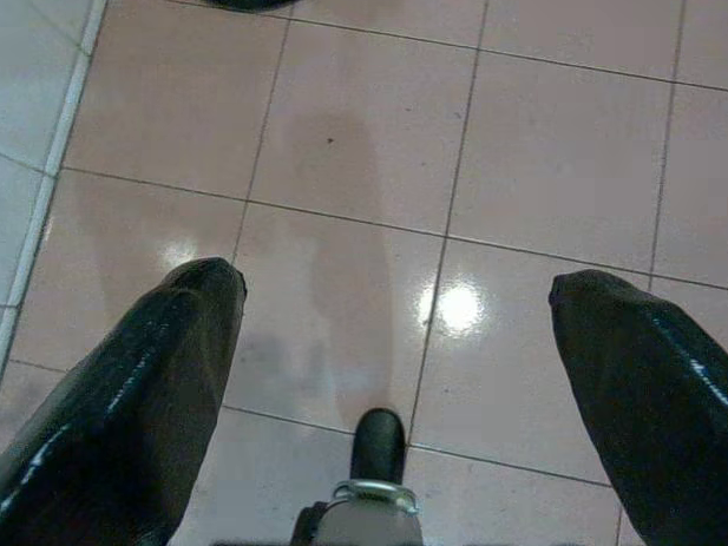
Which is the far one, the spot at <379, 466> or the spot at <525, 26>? spot at <525, 26>
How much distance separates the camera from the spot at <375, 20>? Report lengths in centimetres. 72.0
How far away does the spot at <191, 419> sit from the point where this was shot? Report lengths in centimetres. 7.4
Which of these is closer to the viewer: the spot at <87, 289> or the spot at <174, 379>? spot at <174, 379>
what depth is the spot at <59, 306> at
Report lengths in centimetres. 68.6
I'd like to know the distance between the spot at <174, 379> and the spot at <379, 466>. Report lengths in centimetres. 59.6
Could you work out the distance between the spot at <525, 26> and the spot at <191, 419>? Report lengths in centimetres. 79.6
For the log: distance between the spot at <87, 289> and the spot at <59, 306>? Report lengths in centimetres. 4.6
